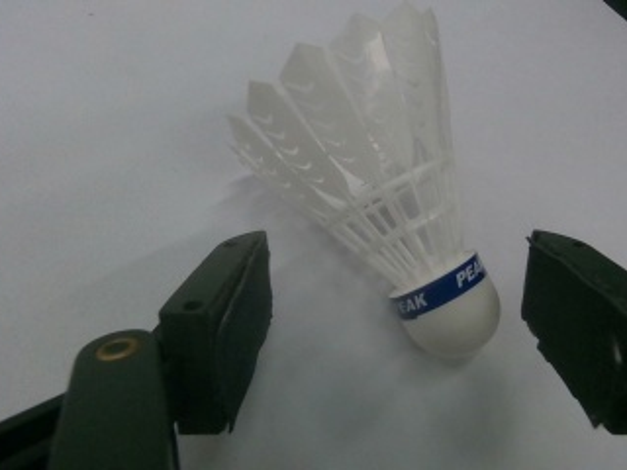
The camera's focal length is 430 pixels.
1. How far is the shuttlecock @ column 400, row 226 from me, looking through this camera? Measure in inches. A rough figure will do. Answer in JSON.
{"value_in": 4}
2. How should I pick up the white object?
Grip its firm rounded base gently.
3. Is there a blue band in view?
Yes, there is a blue band with white lettering.
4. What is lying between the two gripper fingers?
It is a white shuttlecock.
